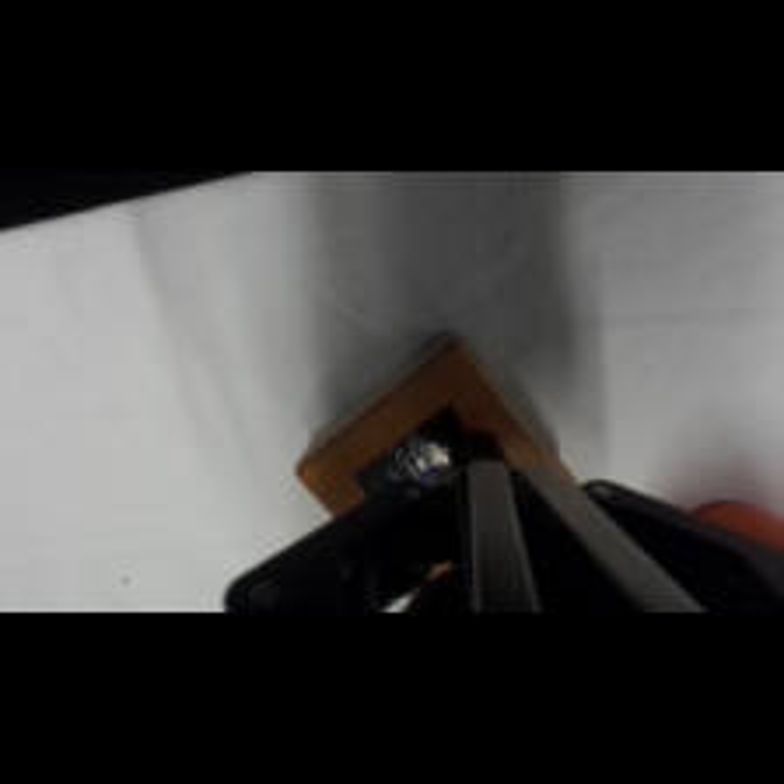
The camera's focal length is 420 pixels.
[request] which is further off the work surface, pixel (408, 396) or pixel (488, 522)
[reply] pixel (488, 522)
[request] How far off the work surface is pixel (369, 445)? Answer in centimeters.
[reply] 3.7
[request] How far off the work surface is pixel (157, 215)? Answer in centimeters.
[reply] 0.0
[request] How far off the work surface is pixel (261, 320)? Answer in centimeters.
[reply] 0.0
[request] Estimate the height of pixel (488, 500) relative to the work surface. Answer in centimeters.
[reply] 10.6
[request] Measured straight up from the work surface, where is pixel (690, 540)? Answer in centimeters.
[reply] 11.5
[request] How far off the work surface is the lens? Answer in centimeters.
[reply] 19.7
